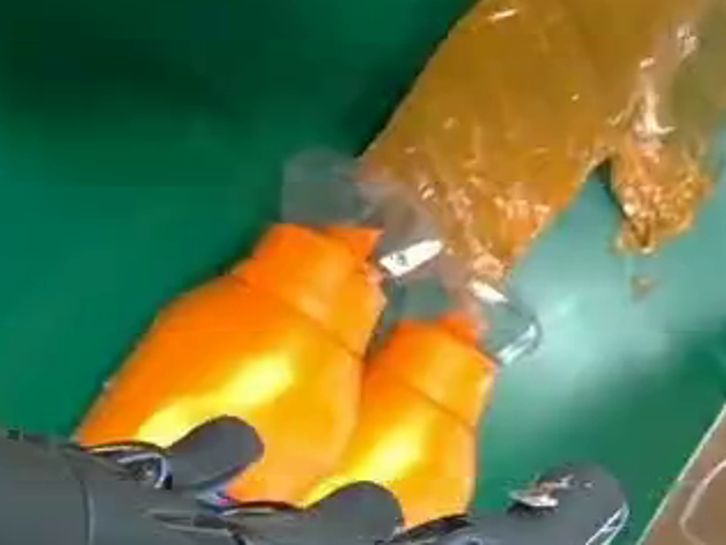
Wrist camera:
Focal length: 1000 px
Depth of the point at (159, 72) from the viewer in m?
=> Approx. 0.324m.
Work out whether the point at (51, 116) or the point at (612, 109) is the more distant one.
=> The point at (612, 109).
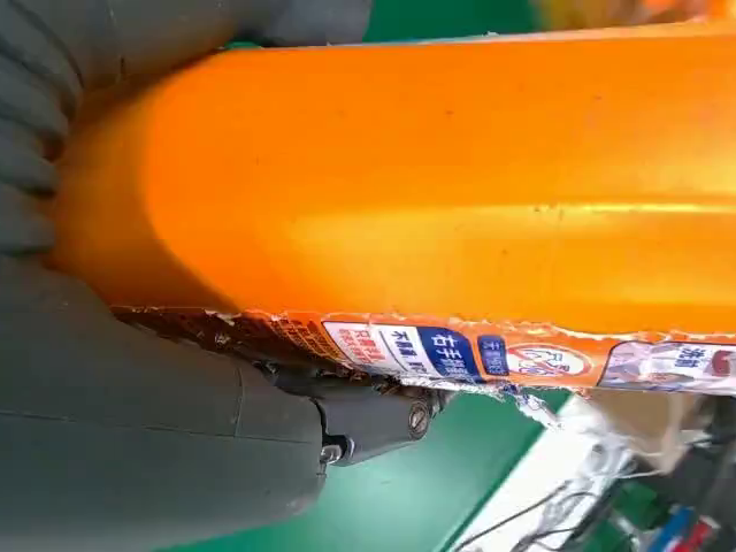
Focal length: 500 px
Depth of the point at (449, 434) from the viewer in m?
=> Approx. 0.562m.
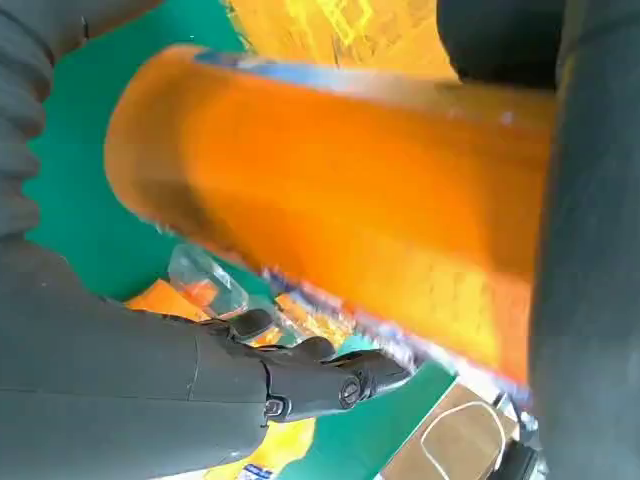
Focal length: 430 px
Depth of the point at (113, 84) from the viewer in m?
=> Approx. 0.249m.
